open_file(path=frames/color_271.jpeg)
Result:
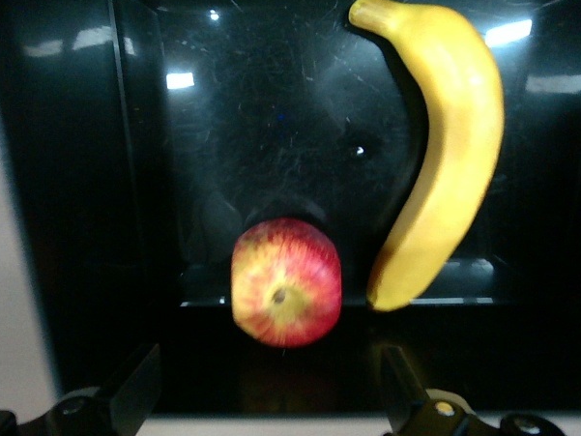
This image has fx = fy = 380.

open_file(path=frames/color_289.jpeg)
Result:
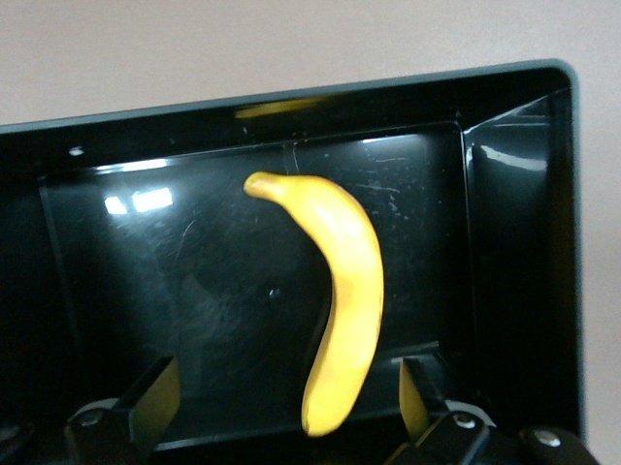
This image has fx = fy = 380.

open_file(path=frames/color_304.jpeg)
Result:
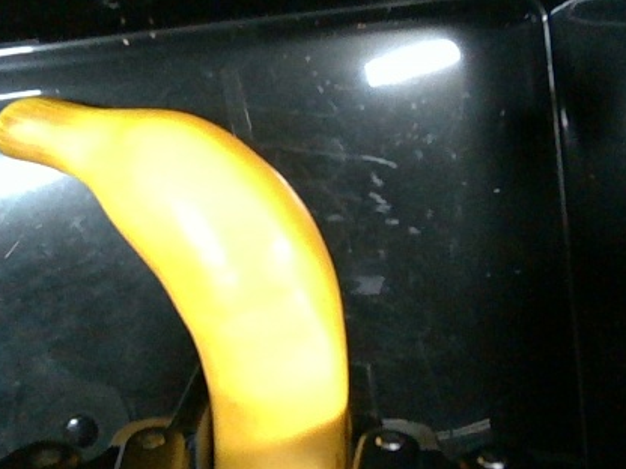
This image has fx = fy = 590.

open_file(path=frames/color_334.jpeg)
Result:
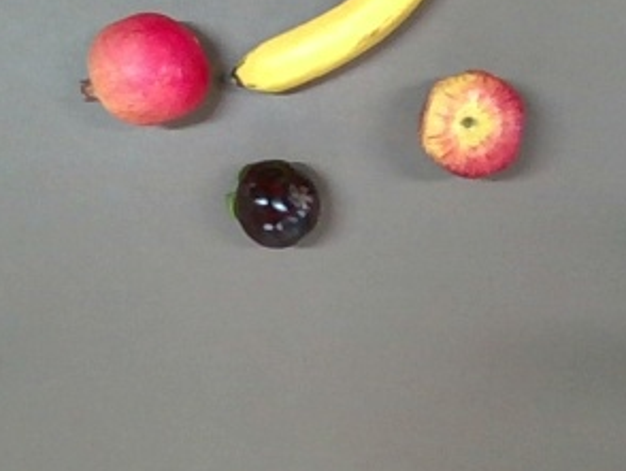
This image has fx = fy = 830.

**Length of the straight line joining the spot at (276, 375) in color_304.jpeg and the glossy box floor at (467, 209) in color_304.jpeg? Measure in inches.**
3.0

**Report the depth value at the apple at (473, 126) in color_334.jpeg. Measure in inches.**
20.5

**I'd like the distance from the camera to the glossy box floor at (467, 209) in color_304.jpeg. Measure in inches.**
6.7

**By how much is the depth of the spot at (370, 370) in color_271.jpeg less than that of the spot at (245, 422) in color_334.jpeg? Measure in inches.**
16.6

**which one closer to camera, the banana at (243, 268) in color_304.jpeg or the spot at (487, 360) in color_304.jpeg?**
banana at (243, 268) in color_304.jpeg

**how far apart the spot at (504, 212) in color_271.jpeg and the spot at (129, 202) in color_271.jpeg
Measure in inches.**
9.7

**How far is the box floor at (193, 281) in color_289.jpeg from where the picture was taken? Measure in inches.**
10.6

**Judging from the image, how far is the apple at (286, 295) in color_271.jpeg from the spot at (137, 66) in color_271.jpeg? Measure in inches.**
6.4

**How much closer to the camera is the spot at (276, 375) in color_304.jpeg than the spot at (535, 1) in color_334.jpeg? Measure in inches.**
17.1

